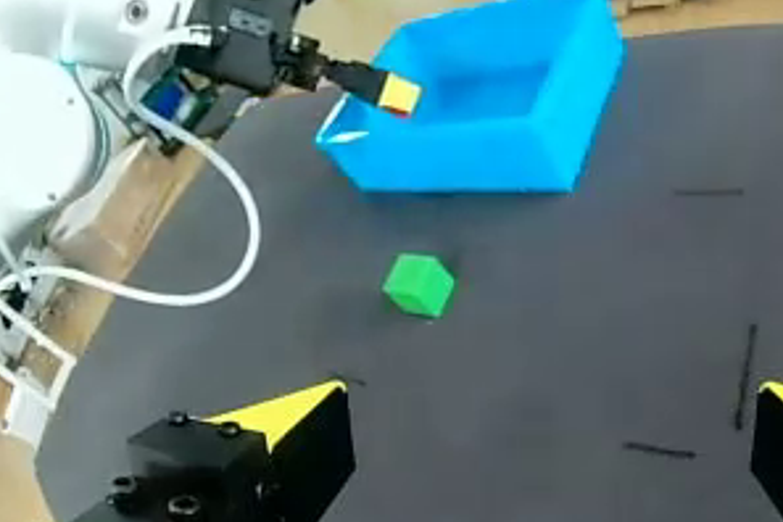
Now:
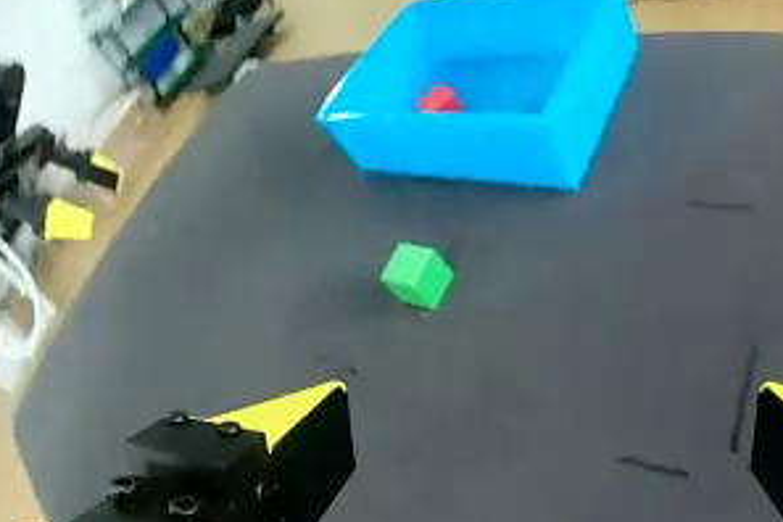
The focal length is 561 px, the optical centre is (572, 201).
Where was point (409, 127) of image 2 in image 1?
[405, 142]
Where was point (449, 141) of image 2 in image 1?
[442, 151]
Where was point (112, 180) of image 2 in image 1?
moved
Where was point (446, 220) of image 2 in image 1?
[445, 230]
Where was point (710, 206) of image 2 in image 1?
[701, 196]
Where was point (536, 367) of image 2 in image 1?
[537, 365]
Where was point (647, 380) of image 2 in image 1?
[647, 369]
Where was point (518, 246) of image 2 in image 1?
[515, 249]
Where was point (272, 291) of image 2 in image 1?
[280, 312]
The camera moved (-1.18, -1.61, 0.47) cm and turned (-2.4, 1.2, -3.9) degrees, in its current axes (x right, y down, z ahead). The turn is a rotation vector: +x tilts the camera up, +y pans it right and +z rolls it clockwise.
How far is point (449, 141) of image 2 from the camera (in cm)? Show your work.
Same point in image 1: (442, 151)
Lens distortion: small
Corrected for the turn = (442, 151) rotated by (2.4, -1.2, 3.9) degrees = (433, 118)
Shift in y = 118 − 141 = -23 px
Pixels from centre = 118 − 201 = -83 px
Depth = (focal length × move down − pixels from centre × move ahead) / shift = (561 × (-1.61) − (-83) × 0.47) / (-23) = (-903.21 − (-39.01)) / (-23) = -864.2 / (-23) = 37.6 cm
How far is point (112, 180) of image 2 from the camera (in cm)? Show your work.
Same point in image 1: it moved, so can't triangulate
Estimated depth ≈ 36.9 cm
